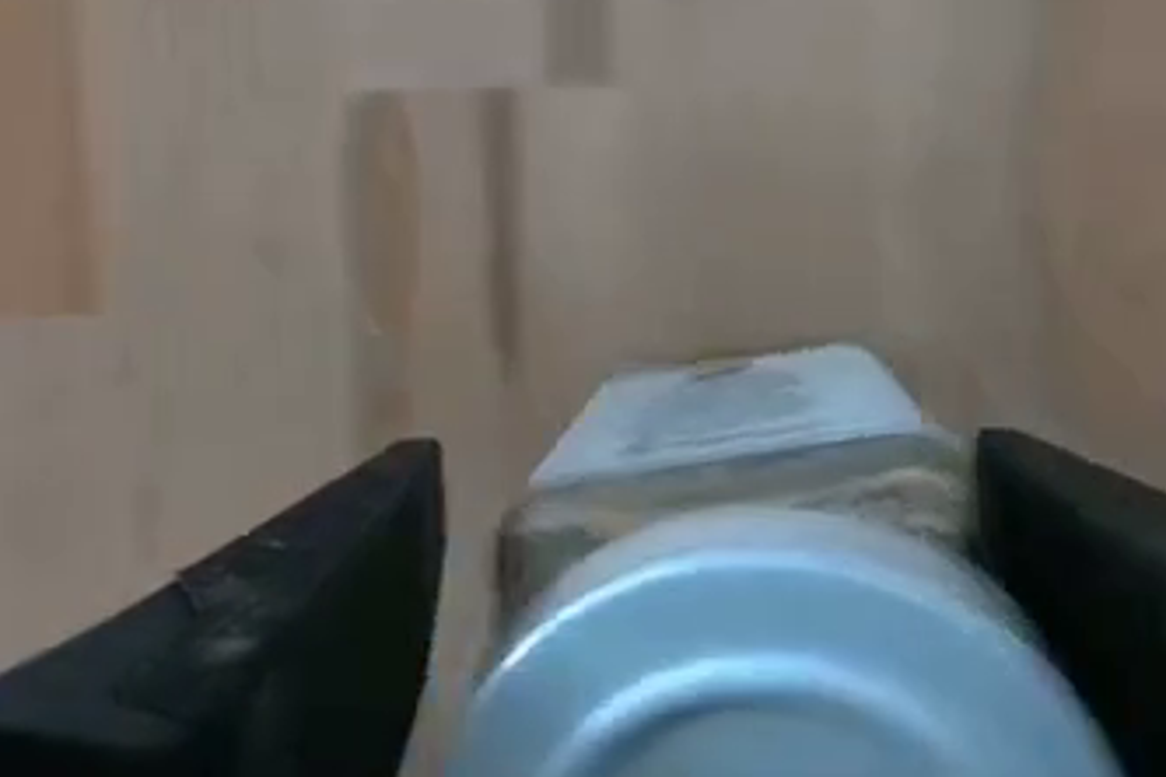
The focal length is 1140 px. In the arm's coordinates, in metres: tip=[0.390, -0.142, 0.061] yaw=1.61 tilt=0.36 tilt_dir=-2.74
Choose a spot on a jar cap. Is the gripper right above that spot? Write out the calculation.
Jar cap: at (775, 708)
Spot straight below the gripper: (698, 476)
Error right in the picture ≈ 0.007 m
Error up in the picture ≈ -0.006 m
Picture right, in the arm's axes = (cos(yaw), sin(yaw)) = (cos(1.61), sin(1.61)) = (-0.039, 0.999)
Picture up, in the arm's axes = (-sin(yaw), cos(yaw)) = (-0.999, -0.039)
Move = error right · picture right + error up · picture up = 0.007 · (-0.039, 0.999) + (-0.006) · (-0.999, -0.039) = (0.006, 0.007) m
New position = tip + move = (0.390, -0.142) + (0.006, 0.007) = (0.396, -0.135) m
Length of the move = √(0.006² + 0.007²) = 0.009 m
Lined up (within 0.02 m)? 0.009 < 0.02, so yes
